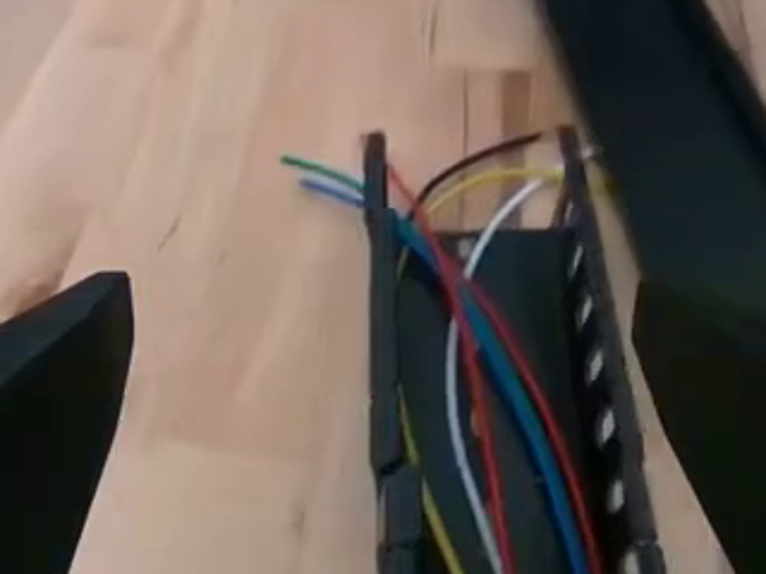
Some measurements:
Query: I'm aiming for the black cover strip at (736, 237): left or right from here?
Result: Right.
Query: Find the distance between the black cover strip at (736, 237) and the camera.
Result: 21.0 cm.
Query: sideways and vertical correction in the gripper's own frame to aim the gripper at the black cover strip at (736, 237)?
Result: 10.2 cm to the right, 3.1 cm down.
